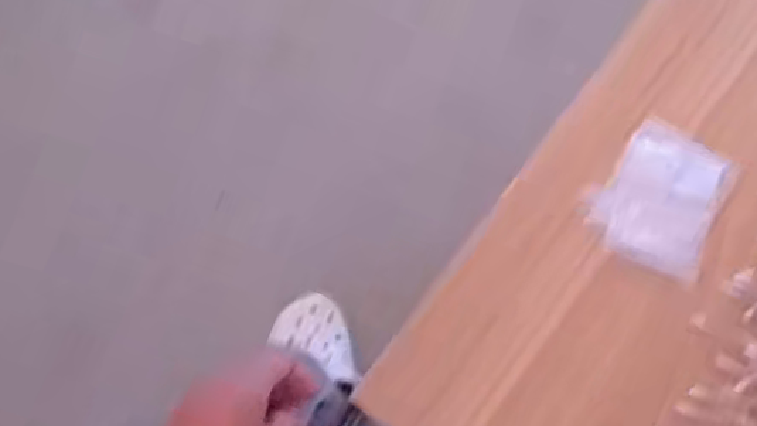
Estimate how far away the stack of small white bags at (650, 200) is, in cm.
61.1
